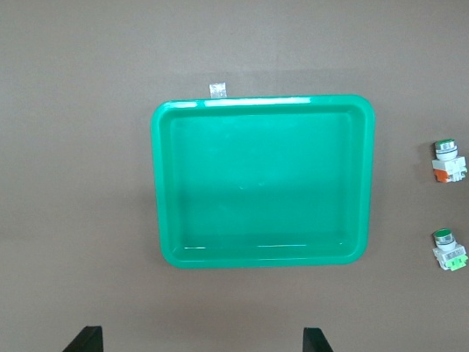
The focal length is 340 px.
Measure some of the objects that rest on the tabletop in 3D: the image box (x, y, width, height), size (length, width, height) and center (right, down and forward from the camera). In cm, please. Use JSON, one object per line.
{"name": "green plastic tray", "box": [152, 95, 222, 173], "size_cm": [32.4, 25.8, 3.5], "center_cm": [4.4, 1.4, 53.3]}

